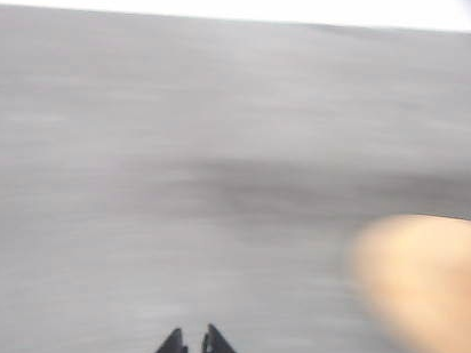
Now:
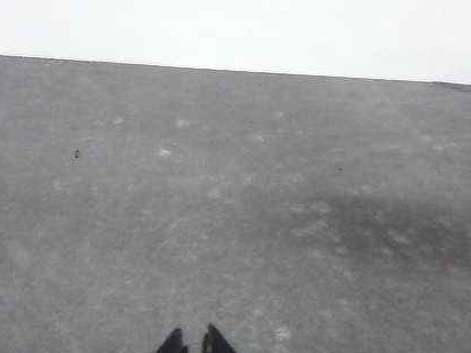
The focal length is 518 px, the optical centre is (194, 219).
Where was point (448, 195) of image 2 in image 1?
[315, 152]
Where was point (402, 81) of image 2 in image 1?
[283, 23]
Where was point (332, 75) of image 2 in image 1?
[215, 18]
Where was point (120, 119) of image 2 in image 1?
out of view
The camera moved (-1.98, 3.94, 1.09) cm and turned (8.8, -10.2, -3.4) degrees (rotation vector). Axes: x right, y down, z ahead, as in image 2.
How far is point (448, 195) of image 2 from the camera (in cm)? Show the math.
In image 1: (315, 152)
Lens distortion: small
Corrected for the turn = (315, 152) rotated by (-8.8, 10.2, 3.4) degrees = (418, 241)
Shift in y = 241 - 195 = 46 px
Pixels from centre = 241 - 219 = 22 px
Depth = (focal length * move down - pixels from centre * move ahead) / shift = (518 * 3.94 - 22 * 1.09) / 46 = (2040.92 - 23.98) / 46 = 2016.94 / 46 = 43.8 cm
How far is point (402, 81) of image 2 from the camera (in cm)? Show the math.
In image 1: (283, 23)
Lens distortion: small
Corrected for the turn = (283, 23) rotated by (-8.8, 10.2, 3.4) degrees = (385, 111)
Shift in y = 111 - 81 = 30 px
Pixels from centre = 111 - 219 = -108 px
Depth = (focal length * move down - pixels from centre * move ahead) / shift = (518 * 3.94 - (-108) * 1.09) / 30 = (2040.92 - (-117.72)) / 30 = 2158.64 / 30 = 72.0 cm
